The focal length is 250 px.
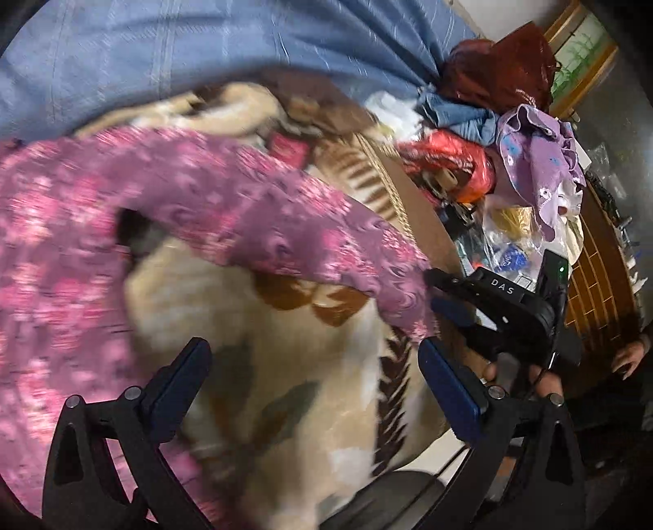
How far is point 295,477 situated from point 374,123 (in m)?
0.414

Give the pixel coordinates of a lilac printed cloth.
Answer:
(543,155)

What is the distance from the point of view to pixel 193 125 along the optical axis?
8.75 inches

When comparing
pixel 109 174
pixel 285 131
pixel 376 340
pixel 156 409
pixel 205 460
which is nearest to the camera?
pixel 156 409

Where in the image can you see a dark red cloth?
(501, 60)

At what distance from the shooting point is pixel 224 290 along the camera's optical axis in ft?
0.576

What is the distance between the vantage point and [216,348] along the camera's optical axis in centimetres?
15.6

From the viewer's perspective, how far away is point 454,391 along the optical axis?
0.070m

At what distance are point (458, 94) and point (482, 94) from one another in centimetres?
5.3

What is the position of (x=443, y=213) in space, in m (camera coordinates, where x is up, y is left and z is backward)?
(0.085, -0.218, -0.368)

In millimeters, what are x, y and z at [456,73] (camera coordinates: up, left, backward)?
(383, -288, -324)

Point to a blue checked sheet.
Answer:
(183, 53)

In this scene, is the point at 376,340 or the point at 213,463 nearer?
the point at 213,463

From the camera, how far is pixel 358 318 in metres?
0.206

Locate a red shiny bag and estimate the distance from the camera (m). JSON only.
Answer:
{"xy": [448, 159], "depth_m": 0.339}

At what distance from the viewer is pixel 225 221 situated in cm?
17.5

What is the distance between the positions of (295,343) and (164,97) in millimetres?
299

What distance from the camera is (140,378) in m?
0.112

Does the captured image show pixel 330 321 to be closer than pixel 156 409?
No

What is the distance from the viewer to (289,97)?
24.3 centimetres
